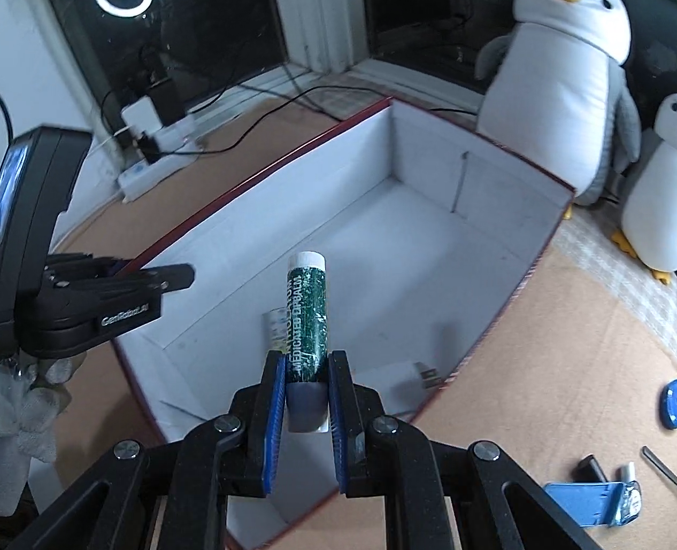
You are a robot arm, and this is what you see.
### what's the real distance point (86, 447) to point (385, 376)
~0.274 m

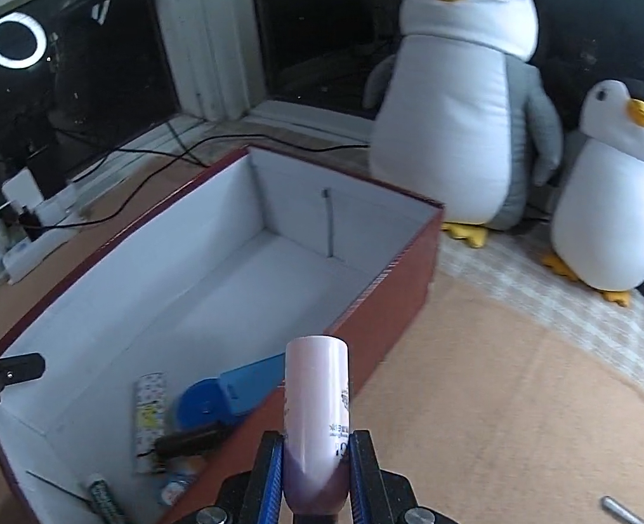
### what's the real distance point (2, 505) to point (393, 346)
~0.365 m

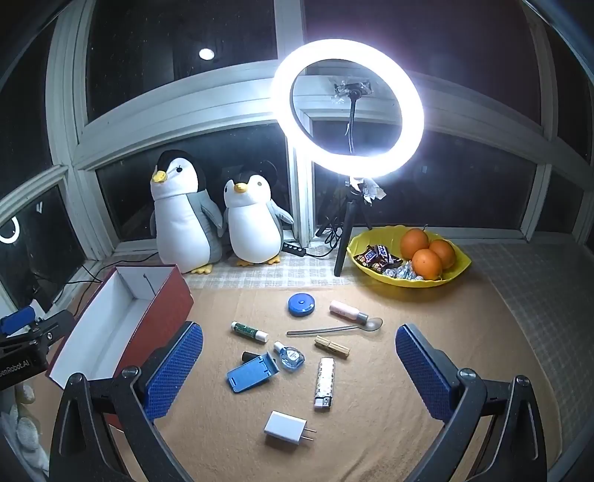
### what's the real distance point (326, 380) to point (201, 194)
~0.454 m

